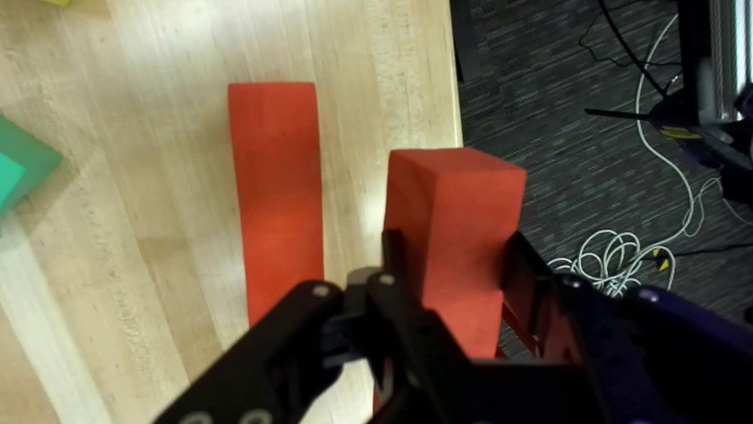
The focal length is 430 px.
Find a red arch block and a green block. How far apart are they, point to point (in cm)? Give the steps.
Red arch block: pixel (279, 188), depth ~ 18.5 cm
Green block: pixel (26, 165), depth ~ 19.6 cm
Difference in the image plane ~ 11.8 cm
Depth difference = 19.6 - 18.5 = 1.1 cm
Total distance = sqrt(difference in the image plane**2 + depth difference**2) = sqrt(11.8**2 + 1.1**2) = 11.9 cm
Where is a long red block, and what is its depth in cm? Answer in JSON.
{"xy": [470, 224], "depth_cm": 15.0}
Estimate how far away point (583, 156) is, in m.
1.473
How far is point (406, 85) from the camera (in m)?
0.261
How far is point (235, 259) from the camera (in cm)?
26.8
